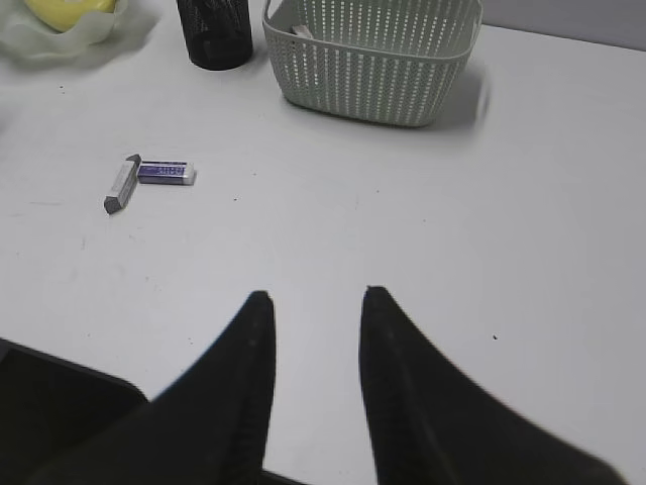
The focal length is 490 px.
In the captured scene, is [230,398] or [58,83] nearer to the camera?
[230,398]

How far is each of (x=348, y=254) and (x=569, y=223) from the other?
0.640 feet

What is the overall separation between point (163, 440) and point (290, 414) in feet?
0.933

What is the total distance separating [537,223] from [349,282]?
17.5 cm

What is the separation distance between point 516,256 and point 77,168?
405 millimetres

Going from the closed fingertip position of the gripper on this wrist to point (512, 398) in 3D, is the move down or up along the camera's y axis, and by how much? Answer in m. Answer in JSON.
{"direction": "down", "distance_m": 0.093}

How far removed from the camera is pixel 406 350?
3.51 inches

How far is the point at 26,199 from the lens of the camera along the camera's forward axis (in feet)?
1.467

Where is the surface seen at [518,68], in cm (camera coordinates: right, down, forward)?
(22.4, -18.1, 58.0)

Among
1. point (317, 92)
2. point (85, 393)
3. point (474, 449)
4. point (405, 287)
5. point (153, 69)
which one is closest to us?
point (474, 449)

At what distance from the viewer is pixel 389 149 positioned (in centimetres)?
49.2

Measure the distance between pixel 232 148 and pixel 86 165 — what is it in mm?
138

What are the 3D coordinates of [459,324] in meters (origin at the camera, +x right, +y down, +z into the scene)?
(0.100, 0.075, 0.371)

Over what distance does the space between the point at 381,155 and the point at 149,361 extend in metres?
0.278

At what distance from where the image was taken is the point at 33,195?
45.1 cm

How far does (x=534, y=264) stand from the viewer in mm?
405

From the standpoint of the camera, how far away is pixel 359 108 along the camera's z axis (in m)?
0.503

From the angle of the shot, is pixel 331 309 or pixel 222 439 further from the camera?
pixel 331 309

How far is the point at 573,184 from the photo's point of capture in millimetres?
462

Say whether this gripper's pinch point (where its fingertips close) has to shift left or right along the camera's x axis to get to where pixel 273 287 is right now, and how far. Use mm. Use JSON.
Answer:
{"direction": "left", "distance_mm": 40}

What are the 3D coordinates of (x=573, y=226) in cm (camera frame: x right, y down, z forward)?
(21.4, 0.3, 43.0)

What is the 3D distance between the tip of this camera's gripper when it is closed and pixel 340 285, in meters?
0.272

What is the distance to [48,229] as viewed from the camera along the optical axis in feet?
1.398

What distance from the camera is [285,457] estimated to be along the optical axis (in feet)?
1.030

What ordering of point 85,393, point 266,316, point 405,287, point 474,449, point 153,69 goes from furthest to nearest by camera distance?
1. point 153,69
2. point 405,287
3. point 85,393
4. point 266,316
5. point 474,449

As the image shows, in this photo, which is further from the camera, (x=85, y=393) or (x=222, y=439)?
(x=85, y=393)

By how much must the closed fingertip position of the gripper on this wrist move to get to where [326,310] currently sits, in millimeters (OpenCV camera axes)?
(2, 41, 257)
